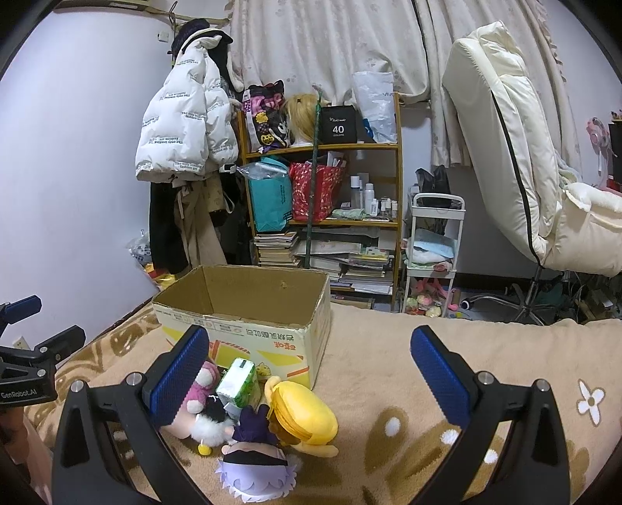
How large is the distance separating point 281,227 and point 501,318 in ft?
3.872

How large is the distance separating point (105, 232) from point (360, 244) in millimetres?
1288

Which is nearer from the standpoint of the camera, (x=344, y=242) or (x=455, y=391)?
(x=455, y=391)

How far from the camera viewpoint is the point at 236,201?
4.027 ft

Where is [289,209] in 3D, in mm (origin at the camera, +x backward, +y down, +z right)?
(-1062, -215, -91)

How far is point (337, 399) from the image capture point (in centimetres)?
27.6

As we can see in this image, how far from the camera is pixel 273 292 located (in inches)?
16.07

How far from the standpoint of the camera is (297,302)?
40.2 centimetres

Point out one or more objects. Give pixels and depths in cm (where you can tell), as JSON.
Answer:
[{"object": "green pack", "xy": [237, 383], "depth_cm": 22.7}, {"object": "yellow plush", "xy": [303, 416], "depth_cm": 20.1}, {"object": "purple-haired doll", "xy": [257, 466]}]

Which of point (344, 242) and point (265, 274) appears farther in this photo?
point (344, 242)

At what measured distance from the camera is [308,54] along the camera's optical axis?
0.906 metres

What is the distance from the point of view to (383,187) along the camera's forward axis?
1.124 metres

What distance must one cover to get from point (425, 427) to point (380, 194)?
108.7 cm

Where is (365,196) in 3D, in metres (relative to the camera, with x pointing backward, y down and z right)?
(-1.041, -0.276, 0.248)

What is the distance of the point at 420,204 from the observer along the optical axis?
75.4 centimetres

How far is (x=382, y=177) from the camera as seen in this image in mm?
1105

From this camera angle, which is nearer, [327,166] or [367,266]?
[327,166]

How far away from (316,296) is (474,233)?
111.8 centimetres
